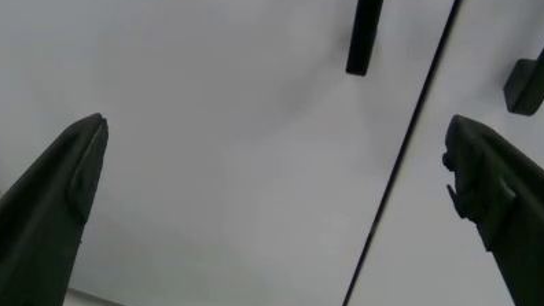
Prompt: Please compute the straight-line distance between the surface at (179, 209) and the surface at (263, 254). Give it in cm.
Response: about 9.0 cm

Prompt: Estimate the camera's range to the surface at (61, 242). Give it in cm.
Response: about 9.0 cm

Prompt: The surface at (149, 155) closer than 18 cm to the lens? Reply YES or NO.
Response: NO

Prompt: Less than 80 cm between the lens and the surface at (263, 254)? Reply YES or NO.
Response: YES

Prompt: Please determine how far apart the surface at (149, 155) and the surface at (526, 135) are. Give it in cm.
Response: about 27.1 cm

